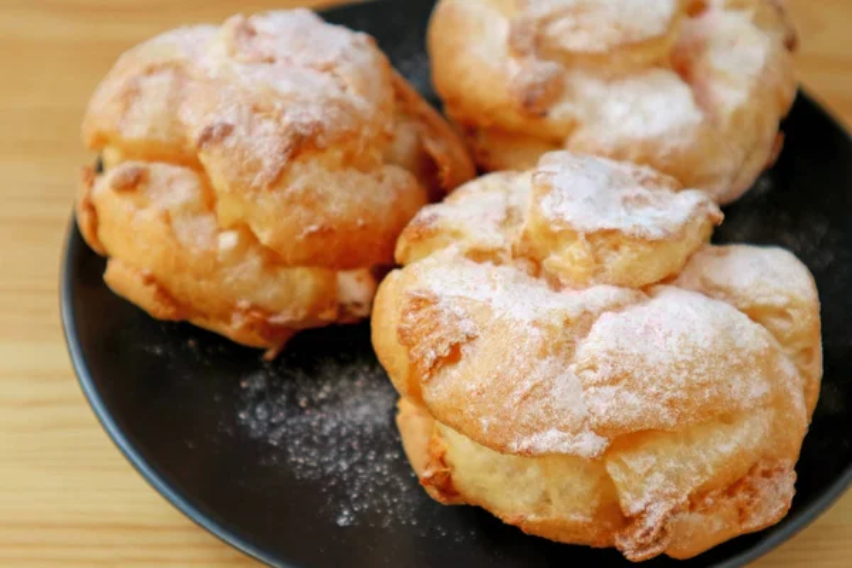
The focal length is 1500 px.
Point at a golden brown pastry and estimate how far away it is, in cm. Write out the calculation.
Location: (598, 357)
Endpoints: (394, 271), (798, 446)
Apparent size = sqrt((798 - 394)**2 + (446 - 271)**2) = 440 px
Physical size ~ 7.8 cm
Distance = focal length * physical size / apparent size = 1500 * 7.8 / 440 = 26.6 cm
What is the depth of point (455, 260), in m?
0.28
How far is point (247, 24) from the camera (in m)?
0.31
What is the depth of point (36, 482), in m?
0.31
